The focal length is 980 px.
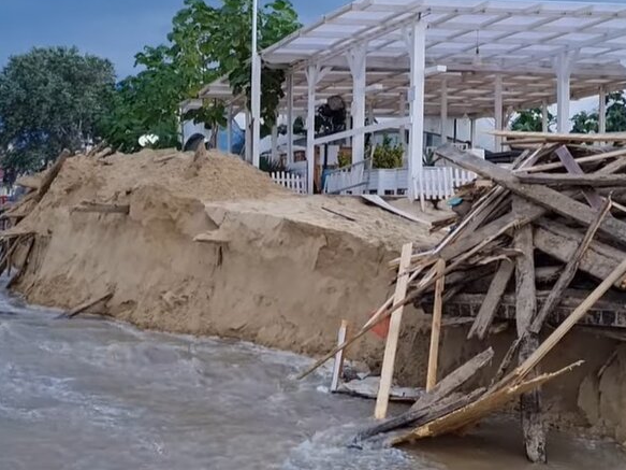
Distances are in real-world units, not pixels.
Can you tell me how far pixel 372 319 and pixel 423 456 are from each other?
1.55 meters

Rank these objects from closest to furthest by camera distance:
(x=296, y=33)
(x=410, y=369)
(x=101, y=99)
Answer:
(x=410, y=369) → (x=296, y=33) → (x=101, y=99)

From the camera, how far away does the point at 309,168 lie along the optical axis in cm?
2046

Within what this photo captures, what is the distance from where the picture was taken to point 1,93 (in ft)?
192

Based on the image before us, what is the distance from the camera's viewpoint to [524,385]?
7717 mm

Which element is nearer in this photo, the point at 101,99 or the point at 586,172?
the point at 586,172

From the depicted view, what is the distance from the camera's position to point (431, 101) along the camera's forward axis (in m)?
30.6

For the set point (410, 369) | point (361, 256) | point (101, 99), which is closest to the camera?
point (410, 369)

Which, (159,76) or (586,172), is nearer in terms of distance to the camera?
(586,172)

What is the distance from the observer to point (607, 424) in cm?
876

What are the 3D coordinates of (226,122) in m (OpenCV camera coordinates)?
(-2.79, -3.62, 31.29)

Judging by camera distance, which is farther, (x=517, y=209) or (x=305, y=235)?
(x=305, y=235)

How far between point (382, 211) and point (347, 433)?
698 centimetres

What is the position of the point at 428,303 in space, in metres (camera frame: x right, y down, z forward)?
(1.16, 0.69, 9.78)

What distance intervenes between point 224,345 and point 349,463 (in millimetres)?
5606

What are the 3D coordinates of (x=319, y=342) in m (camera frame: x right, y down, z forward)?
(0.08, 1.40, 12.73)

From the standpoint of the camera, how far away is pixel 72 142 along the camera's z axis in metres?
58.9

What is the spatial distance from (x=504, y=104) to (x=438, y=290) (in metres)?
23.1

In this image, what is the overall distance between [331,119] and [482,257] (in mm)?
18231

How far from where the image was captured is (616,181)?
8.81 meters

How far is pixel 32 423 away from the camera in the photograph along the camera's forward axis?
9.25 m

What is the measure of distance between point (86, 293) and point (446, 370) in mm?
8411

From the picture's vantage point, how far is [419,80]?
1703 cm
